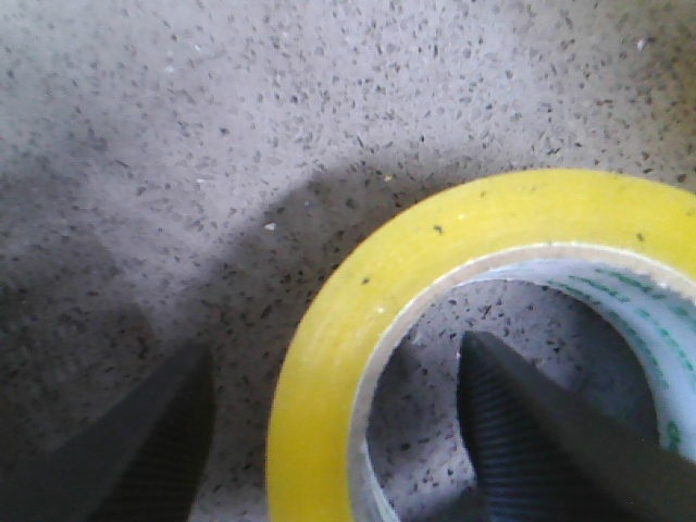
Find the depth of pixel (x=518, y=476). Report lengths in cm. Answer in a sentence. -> The estimated depth of pixel (x=518, y=476) from the camera is 8.7 cm.
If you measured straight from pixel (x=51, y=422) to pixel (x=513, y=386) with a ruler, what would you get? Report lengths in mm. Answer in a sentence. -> The distance from pixel (x=51, y=422) to pixel (x=513, y=386) is 123 mm.
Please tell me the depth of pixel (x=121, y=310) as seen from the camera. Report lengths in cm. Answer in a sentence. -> In this image, the depth of pixel (x=121, y=310) is roughly 14.8 cm.
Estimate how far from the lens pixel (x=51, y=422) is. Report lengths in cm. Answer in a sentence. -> Looking through the camera, pixel (x=51, y=422) is about 14.4 cm away.
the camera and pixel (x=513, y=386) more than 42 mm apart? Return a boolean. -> True
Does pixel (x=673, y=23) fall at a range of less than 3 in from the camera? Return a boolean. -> False
